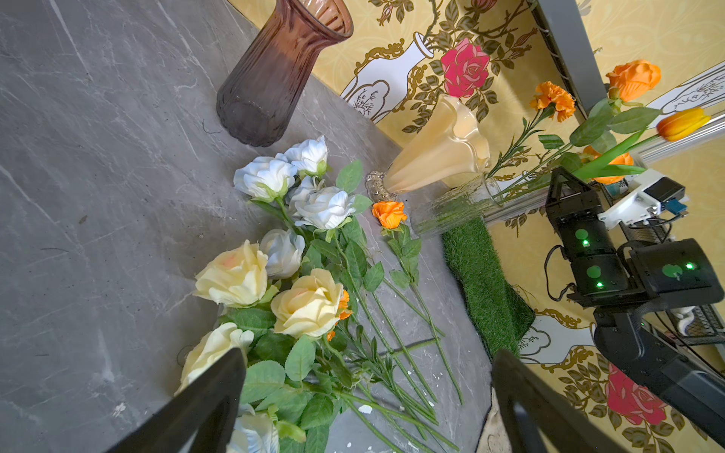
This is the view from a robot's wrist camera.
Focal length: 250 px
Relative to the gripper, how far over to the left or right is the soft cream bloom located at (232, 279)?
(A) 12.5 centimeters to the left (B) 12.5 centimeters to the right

(A) 12.5 centimeters to the left

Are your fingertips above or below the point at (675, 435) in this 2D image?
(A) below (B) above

(B) above

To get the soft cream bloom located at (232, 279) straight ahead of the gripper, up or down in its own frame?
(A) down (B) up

(A) down

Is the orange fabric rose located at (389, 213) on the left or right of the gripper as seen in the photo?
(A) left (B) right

(B) right

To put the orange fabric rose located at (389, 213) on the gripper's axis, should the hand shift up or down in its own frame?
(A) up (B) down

(B) down

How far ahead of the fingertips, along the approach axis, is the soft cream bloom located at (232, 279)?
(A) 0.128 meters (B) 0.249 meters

(A) 0.128 meters

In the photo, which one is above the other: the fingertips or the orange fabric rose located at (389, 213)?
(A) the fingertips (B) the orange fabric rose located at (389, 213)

(B) the orange fabric rose located at (389, 213)

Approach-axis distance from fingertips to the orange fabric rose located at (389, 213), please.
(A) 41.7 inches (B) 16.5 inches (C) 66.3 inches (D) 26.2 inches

(B) 16.5 inches

